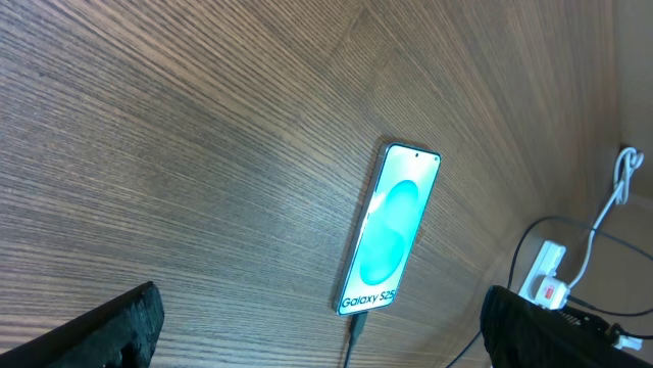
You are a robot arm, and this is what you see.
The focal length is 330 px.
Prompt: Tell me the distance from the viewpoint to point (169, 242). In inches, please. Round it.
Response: Roughly 7 in from the viewpoint.

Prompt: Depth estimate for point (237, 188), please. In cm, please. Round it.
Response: Close to 18 cm.

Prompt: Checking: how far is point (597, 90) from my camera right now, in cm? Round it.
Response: Depth: 48 cm.

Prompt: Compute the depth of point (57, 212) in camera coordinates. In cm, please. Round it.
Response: Roughly 14 cm.

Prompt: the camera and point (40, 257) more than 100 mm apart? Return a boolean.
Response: True

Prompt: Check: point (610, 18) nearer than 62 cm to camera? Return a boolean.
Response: True

